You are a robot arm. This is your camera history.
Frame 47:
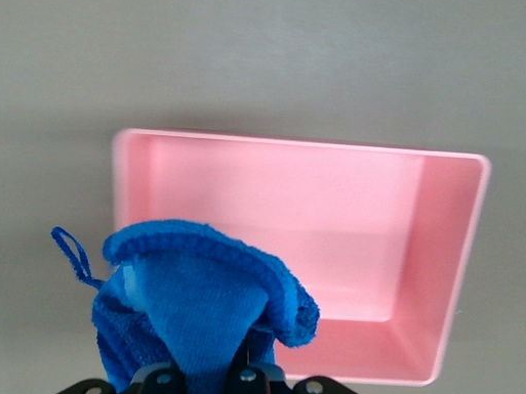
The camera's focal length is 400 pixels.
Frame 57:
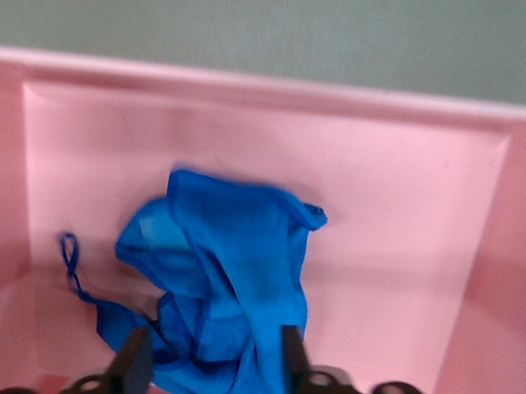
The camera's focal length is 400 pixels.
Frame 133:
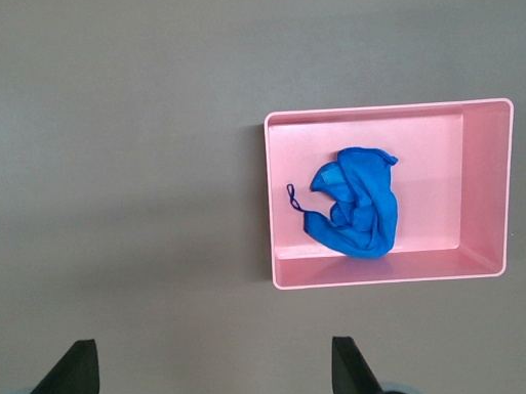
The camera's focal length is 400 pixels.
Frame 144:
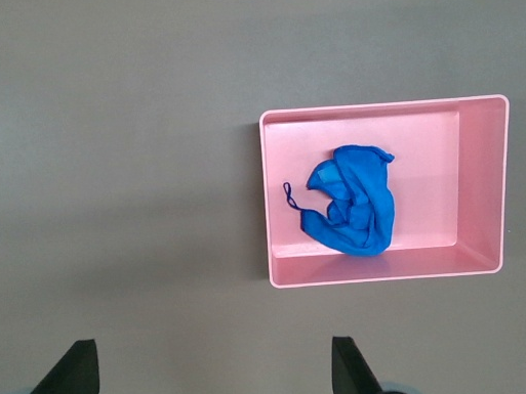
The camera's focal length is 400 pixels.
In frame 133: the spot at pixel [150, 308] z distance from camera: 26 inches.
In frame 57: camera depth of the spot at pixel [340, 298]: 11 inches.
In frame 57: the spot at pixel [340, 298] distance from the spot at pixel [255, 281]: 3 inches.
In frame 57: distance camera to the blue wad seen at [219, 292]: 9 inches.
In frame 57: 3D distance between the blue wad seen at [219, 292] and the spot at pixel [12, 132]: 6 inches.
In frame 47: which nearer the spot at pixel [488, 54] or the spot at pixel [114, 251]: The spot at pixel [114, 251].
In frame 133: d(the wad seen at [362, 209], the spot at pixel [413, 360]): 12 inches.
